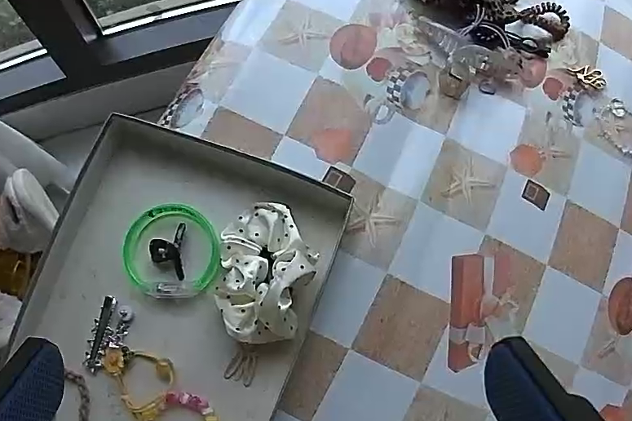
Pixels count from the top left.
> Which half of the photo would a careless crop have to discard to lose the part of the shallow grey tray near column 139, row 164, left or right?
left
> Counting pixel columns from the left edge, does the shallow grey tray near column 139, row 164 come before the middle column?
yes
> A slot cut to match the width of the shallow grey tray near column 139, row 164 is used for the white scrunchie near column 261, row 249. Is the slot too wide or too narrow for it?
too wide
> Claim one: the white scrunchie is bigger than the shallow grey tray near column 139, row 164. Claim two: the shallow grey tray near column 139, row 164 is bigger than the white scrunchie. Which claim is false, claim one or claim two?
claim one
